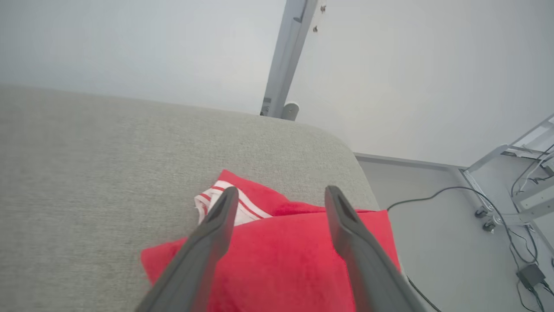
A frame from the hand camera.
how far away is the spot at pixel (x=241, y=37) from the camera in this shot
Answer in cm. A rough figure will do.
Roughly 42 cm.
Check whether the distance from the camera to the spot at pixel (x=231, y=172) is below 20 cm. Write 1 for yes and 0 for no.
0
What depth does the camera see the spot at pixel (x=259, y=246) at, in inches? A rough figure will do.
Roughly 6 in.
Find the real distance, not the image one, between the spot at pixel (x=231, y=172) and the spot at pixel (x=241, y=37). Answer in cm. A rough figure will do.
Roughly 29 cm.
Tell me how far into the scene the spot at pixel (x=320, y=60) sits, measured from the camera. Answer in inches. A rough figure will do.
Roughly 21 in.
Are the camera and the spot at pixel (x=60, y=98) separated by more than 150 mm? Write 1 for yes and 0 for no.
1
